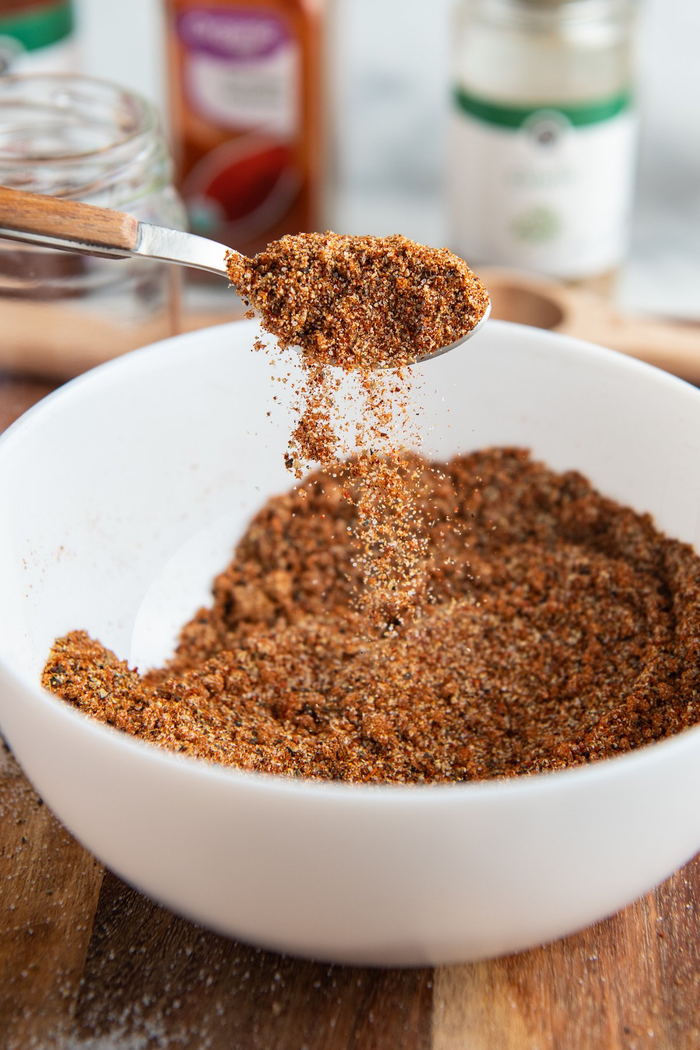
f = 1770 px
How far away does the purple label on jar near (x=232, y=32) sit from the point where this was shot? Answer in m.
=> 0.471 meters
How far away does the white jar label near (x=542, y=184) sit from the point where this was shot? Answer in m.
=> 0.462 meters
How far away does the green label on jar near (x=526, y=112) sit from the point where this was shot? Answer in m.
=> 0.452 meters
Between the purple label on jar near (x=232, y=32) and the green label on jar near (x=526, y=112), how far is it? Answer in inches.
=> 3.3 inches
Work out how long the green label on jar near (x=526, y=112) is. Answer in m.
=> 0.043 meters
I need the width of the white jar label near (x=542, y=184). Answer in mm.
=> 47 millimeters
